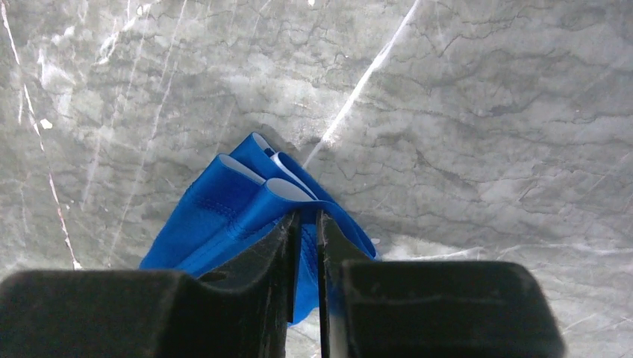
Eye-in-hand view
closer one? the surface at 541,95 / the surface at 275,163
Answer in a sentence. The surface at 541,95 is closest.
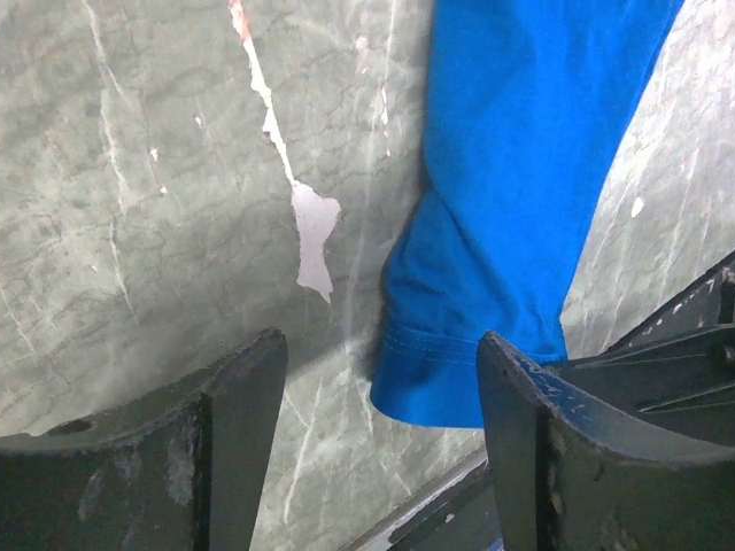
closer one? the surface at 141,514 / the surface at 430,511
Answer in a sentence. The surface at 141,514 is closest.
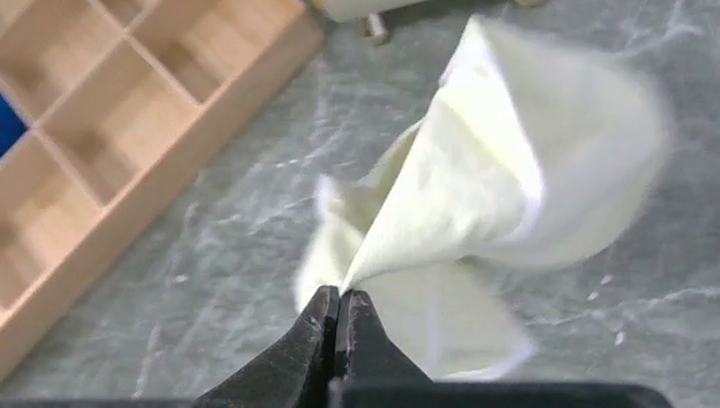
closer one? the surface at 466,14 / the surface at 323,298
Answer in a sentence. The surface at 323,298 is closest.
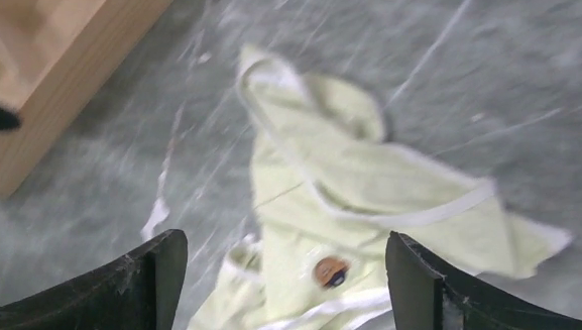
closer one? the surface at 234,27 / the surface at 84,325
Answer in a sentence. The surface at 84,325 is closest.
